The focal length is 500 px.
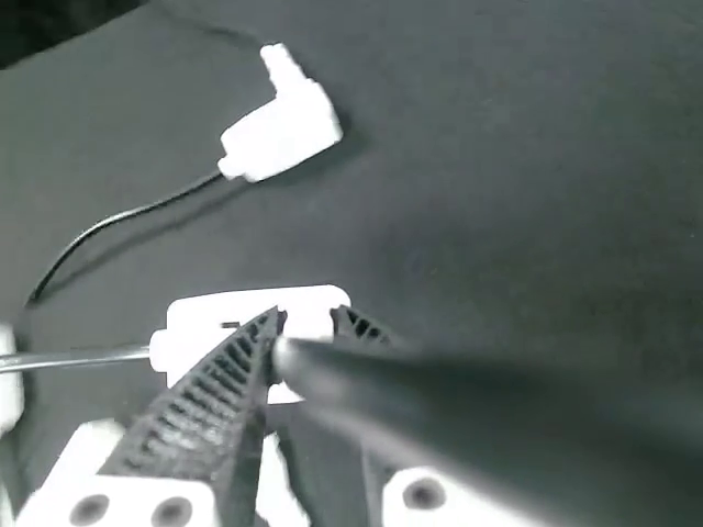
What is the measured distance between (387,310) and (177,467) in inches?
5.58

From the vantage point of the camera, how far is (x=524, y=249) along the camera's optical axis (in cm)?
21.3

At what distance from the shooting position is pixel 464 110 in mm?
240

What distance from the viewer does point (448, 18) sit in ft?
0.846

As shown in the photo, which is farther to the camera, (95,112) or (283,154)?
(95,112)

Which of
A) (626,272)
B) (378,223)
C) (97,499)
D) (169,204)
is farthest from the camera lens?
(169,204)

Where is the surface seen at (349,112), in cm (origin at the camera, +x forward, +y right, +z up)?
(25.5, 0.2, 7.4)

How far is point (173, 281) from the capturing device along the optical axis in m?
0.250

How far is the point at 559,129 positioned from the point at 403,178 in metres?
0.072

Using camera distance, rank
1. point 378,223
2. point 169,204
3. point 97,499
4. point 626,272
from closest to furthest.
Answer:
point 97,499, point 626,272, point 378,223, point 169,204

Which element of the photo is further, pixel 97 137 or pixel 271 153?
pixel 97 137

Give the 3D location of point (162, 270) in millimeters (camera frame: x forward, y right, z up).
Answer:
(253, -93, -7)

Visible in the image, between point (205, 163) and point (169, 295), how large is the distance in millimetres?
73

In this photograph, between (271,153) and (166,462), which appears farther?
(271,153)

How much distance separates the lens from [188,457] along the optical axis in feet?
0.292

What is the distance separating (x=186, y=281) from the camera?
24.8 centimetres

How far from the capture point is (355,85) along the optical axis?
0.259 metres

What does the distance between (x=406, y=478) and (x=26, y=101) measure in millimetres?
341

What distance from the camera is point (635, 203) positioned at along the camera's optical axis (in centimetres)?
20.8

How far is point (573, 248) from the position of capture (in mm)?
209

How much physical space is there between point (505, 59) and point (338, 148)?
0.091m

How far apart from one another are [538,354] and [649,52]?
14.7 centimetres

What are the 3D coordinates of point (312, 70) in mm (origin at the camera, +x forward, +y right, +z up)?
(268, -18, 100)
